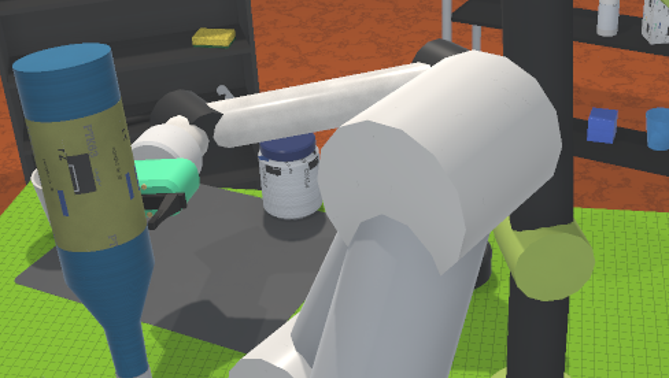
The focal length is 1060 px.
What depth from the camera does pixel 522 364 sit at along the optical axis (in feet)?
2.98

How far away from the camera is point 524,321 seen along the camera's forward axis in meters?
0.88

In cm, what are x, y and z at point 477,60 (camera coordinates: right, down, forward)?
(9.2, -8.2, 68.5)

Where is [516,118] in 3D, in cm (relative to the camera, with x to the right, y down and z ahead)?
(11.2, -4.3, 65.6)

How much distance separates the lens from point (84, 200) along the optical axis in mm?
826

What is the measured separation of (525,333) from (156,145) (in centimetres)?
36.9

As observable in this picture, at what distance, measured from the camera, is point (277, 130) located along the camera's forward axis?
1.06 metres

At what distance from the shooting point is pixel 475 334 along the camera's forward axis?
1.08 metres

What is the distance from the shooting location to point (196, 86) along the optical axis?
9.134 ft

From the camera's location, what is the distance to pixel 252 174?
9.102 ft

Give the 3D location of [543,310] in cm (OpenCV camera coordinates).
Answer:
(17.1, 9.9, 87.2)

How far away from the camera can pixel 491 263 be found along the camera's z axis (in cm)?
115.3

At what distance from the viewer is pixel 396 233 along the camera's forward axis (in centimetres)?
64.3
